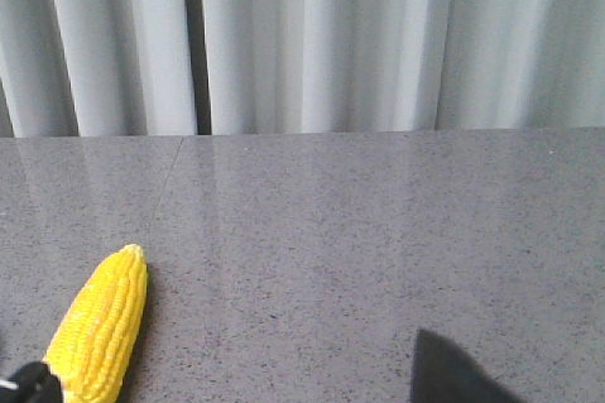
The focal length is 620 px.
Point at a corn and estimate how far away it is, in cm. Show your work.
Pixel: (87, 354)
Edges: (61, 324), (132, 347)
Apparent span = √((132 - 61)² + (347 - 324)²) = 75 px
Physical span ≈ 4.8 cm
Distance = focal length · physical span / apparent span = 620 · 4.8 / 75 = 39.7 cm
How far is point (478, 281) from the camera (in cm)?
49.0
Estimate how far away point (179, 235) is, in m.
0.577
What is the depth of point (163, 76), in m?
0.755
